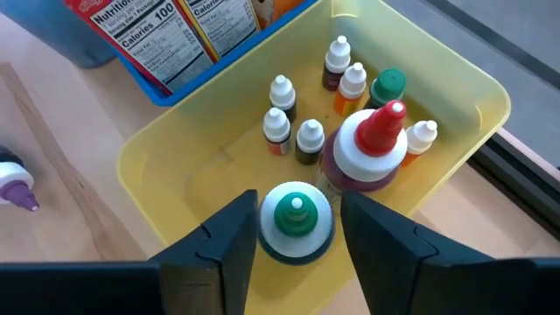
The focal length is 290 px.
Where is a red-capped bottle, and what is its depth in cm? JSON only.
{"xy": [372, 144], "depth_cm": 10.3}
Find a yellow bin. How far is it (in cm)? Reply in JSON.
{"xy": [176, 165], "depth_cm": 19.3}
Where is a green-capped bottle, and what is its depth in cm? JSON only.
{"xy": [295, 216], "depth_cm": 9.7}
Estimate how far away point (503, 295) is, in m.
0.040
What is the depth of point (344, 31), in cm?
20.4
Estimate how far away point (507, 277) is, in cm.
3.9
